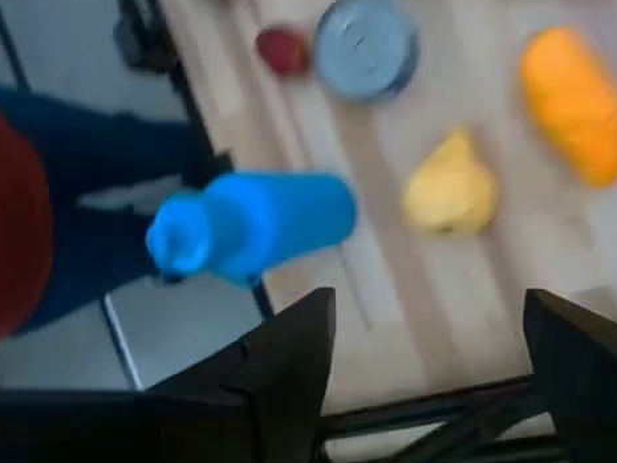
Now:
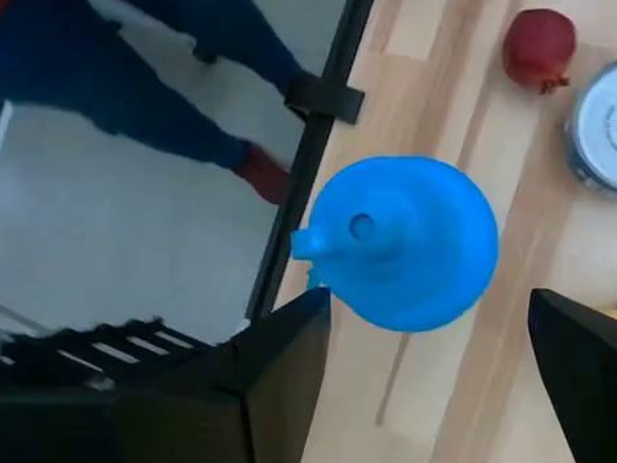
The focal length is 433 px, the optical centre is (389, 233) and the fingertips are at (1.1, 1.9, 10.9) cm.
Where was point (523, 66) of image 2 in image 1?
[285, 68]
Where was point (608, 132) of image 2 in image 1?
[350, 66]
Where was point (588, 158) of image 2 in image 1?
[349, 90]
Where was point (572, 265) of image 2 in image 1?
[400, 153]
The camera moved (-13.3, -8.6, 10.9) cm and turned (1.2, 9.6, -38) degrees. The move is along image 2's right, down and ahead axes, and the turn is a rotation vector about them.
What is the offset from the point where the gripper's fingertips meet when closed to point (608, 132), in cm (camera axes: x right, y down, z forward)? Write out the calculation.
Match in image 1: (350, 66)
Lens distortion: small
Corrected for the turn = (350, 66) rotated by (-1.2, -9.6, 38) degrees = (391, 63)
Parallax in x = 391 - 608 = -217 px
Pixels from centre = 391 - 389 = 2 px
Depth = (focal length · move right - pixels from centre · move ahead) / parallax = (433 · (-13.3) - 2 · 10.9) / (-217) = (-5758.9 - 21.8) / (-217) = -5780.7 / (-217) = 26.6 cm
Right of the camera = (x - centre x) · depth / focal length = (608 - 389) · 26.6 / 433 = 13.5 cm
Down from the camera = (y - centre y) · depth / focal length = (132 - 233) · 26.6 / 433 = -6.2 cm
From the fingertips = (right, down, depth) - fingertips = (13.5, -6.2, 26.6) - (1.1, 1.9, 10.9) = (12.4, -8.1, 15.7) cm
Between the fingers? no
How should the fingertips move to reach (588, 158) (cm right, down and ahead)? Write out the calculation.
Match in image 1: (349, 90)
Lens distortion: small
Corrected for the turn = (349, 90) rotated by (-1.2, -9.6, 38) degrees = (375, 80)
Parallax in x = 375 - 588 = -213 px
Pixels from centre = 375 - 389 = -14 px
Depth = (focal length · move right - pixels from centre · move ahead) / parallax = (433 · (-13.3) - (-14) · 10.9) / (-213) = (-5758.9 - (-152.6)) / (-213) = -5606.3 / (-213) = 26.3 cm
Right of the camera = (x - centre x) · depth / focal length = (588 - 389) · 26.3 / 433 = 12.1 cm
Down from the camera = (y - centre y) · depth / focal length = (158 - 233) · 26.3 / 433 = -4.6 cm
From the fingertips = (right, down, depth) - fingertips = (12.1, -4.6, 26.3) - (1.1, 1.9, 10.9) = (11.0, -6.5, 15.4) cm
Between the fingers? no
